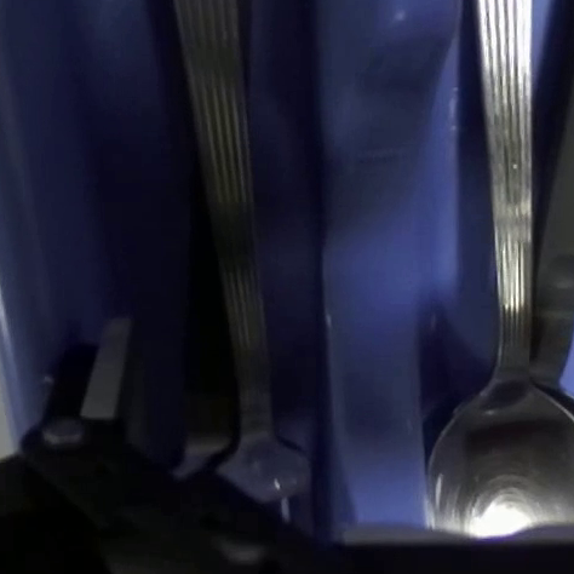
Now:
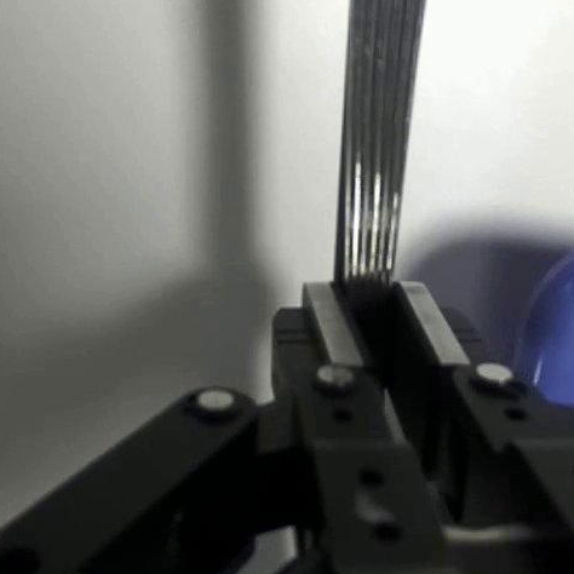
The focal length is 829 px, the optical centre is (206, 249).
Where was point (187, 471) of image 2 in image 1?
on the gripper
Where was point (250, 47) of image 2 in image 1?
out of view
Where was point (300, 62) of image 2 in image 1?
out of view
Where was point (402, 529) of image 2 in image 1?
on the gripper
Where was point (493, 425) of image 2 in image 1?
on the gripper
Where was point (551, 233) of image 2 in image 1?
out of view
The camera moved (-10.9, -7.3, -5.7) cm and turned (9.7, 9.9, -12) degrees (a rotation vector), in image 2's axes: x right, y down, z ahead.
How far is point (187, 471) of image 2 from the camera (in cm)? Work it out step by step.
Same point in image 1: it moves with the camera, so can't triangulate
Depth by eye ≈ 10.4 cm
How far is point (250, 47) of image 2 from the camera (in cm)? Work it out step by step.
Same point in image 1: out of view, so can't triangulate
Depth by eye ≈ 19.1 cm
